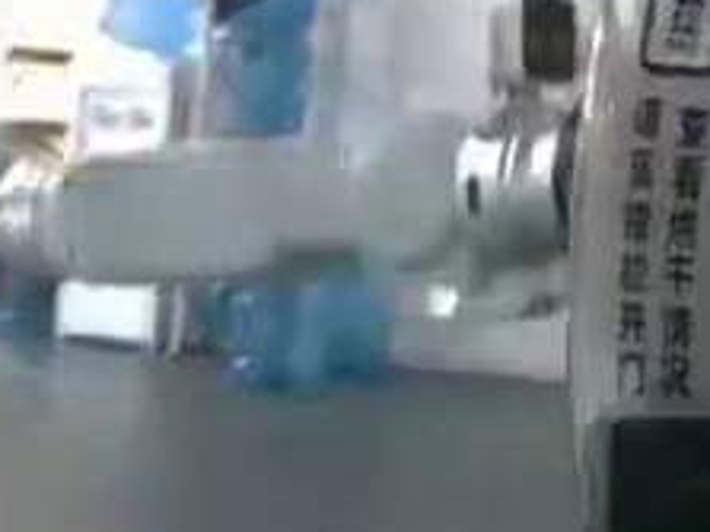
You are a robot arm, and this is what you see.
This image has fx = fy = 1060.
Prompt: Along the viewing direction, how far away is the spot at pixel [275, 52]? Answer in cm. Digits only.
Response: 291.8

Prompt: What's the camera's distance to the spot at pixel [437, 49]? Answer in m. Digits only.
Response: 3.103

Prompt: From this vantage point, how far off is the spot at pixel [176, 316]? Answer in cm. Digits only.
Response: 312.2

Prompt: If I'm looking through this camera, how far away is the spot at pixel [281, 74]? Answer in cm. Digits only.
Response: 291.9

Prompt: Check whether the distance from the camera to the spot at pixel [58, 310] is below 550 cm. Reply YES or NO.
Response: YES

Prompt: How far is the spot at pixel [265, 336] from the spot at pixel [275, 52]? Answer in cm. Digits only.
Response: 75.5

